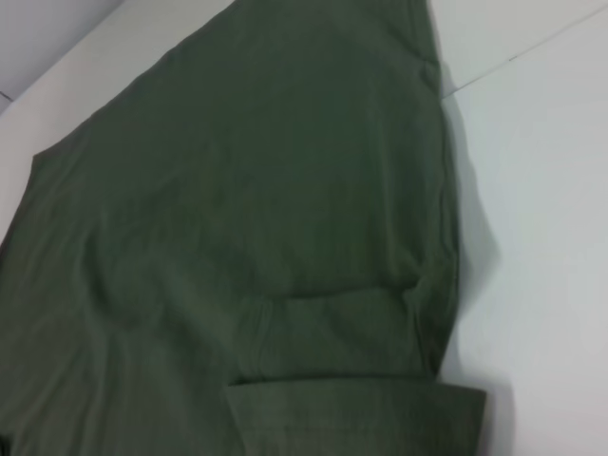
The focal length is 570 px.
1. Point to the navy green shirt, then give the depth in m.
256,218, 0.359m
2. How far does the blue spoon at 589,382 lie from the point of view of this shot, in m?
The camera can't see the blue spoon from here.
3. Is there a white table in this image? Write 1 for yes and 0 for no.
1
